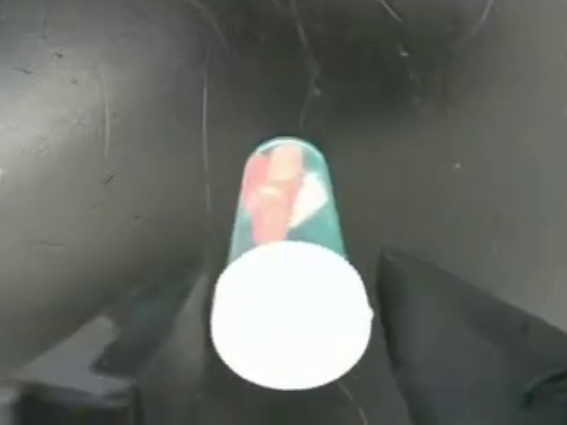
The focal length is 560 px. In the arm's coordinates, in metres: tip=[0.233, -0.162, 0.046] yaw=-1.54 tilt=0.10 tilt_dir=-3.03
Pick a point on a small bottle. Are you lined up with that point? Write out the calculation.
Small bottle: at (289, 303)
Where the gripper would land: (298, 266)
Gap right in the picture ~ -0.004 m
Gap up in the picture ~ 0.009 m (as if seen from straight overhead; perspective puts the point's pixel below the landing spot)
Picture right, in the arm's axes = (cos(yaw), sin(yaw)) = (cos(-1.54), sin(-1.54)) = (0.031, -1.000)
Picture up, in the arm's axes = (-sin(yaw), cos(yaw)) = (1.000, 0.031)
Move = gap right * picture right + gap up * picture up = -0.004 * (0.031, -1.000) + 0.009 * (1.000, 0.031) = (0.009, 0.004) m
Target = tip + move = (0.233, -0.162) + (0.009, 0.004) = (0.242, -0.158) m
Length of the move = sqrt(0.009**2 + 0.004**2) = 0.010 m
Lined up (within 0.02 m)? 0.010 < 0.02, so yes
